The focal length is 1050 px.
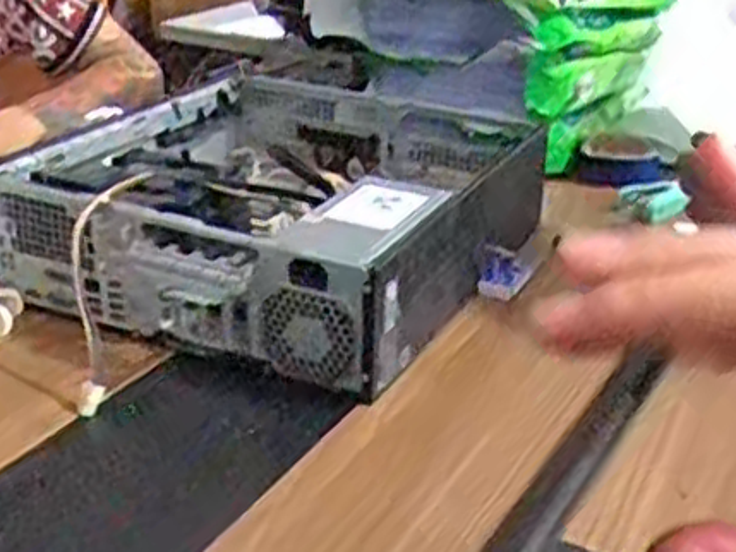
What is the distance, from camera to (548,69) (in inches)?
43.63

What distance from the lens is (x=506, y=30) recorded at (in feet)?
3.633

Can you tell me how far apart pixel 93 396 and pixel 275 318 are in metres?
0.129

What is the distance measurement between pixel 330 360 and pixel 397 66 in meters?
0.572

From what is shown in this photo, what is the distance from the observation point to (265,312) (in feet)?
2.371

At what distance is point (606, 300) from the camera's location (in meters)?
0.202

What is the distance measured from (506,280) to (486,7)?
39.3 centimetres

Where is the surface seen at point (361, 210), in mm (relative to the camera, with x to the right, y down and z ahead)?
(-5, -49, 774)

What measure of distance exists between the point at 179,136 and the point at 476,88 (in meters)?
0.333

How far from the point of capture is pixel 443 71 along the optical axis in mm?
1164

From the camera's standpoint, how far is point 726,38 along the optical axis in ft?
4.363

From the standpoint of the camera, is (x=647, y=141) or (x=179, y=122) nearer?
(x=179, y=122)

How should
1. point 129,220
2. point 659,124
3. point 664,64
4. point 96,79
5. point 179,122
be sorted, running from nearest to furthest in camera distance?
point 129,220 → point 179,122 → point 659,124 → point 96,79 → point 664,64

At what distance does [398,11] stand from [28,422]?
2.293 ft

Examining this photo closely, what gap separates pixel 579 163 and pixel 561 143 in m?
0.036

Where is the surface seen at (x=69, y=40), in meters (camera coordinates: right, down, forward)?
(-0.369, -0.292, 1.315)

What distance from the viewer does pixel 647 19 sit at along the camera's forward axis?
1278mm

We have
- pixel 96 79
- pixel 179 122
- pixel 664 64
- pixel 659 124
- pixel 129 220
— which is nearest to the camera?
pixel 129 220

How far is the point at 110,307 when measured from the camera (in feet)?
2.544

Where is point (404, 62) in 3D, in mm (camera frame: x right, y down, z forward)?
(41, -242, 1185)

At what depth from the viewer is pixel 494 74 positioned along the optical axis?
112.9 cm

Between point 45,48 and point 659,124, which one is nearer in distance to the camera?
point 659,124

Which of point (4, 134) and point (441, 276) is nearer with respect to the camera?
point (441, 276)
